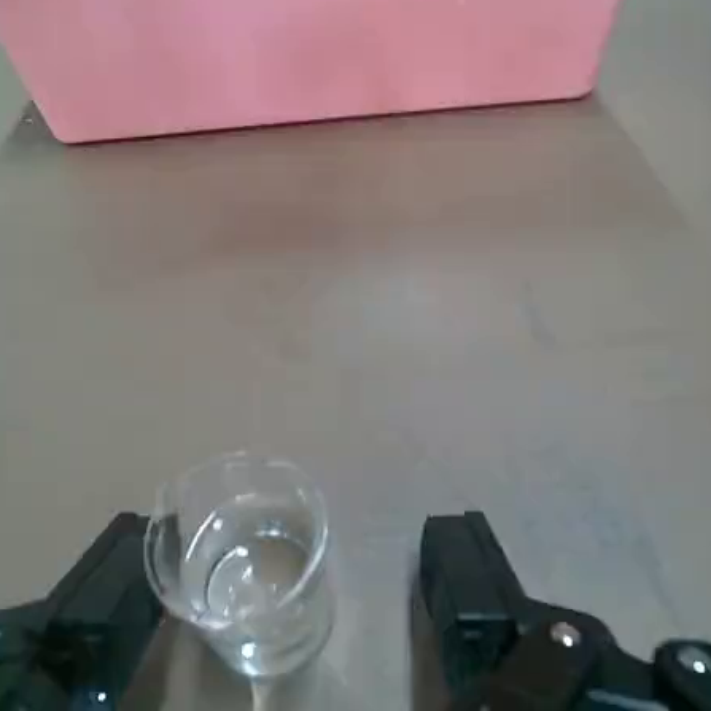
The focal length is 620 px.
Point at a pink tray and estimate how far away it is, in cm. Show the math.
Pixel: (131, 42)
Edge pixels: (3, 45), (603, 45)
Size in pixels = 603 − 3 = 600 px
True size ≈ 29.8 cm
Distance = focal length × true size / size in pixels = 620 × 29.8 / 600 = 30.8 cm
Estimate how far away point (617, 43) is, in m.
0.38
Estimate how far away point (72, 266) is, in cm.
27.0
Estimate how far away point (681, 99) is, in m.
0.33
